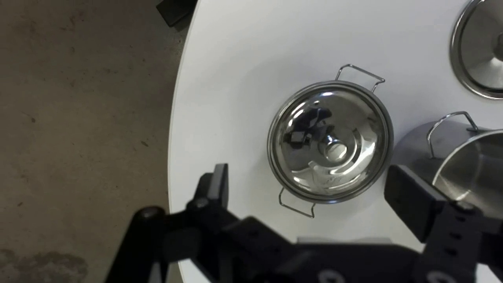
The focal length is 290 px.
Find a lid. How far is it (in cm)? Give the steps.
Position in the image: (298, 161)
Opposite edges: (267, 142), (393, 142)
Apparent size = 393 - 267 = 126 px
True size: about 9.5 cm
Distance from the camera = focal length * true size / apparent size = 290 * 9.5 / 126 = 21.9 cm
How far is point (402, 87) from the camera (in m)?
0.259
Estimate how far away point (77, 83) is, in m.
1.011
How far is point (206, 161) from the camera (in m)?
0.280
